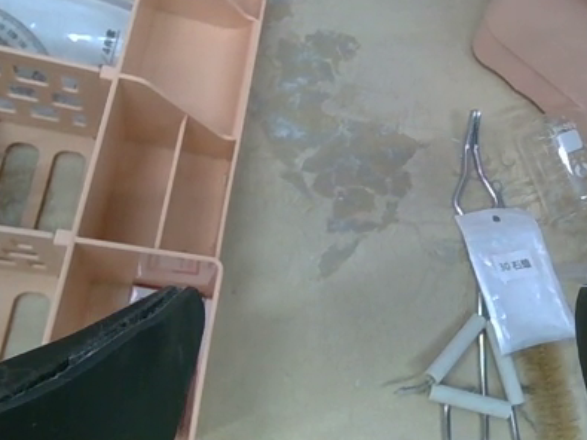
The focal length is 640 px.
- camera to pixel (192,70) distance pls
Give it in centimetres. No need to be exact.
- It's about 39 centimetres away.
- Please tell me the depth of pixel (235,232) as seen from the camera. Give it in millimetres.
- I'd say 395 millimetres.
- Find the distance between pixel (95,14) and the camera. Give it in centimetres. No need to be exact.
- That's 36 centimetres.
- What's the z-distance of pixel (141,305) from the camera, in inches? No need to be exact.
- 5 inches from the camera.
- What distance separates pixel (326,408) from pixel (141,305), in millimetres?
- Close to 265 millimetres.
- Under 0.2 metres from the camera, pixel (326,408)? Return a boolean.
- False
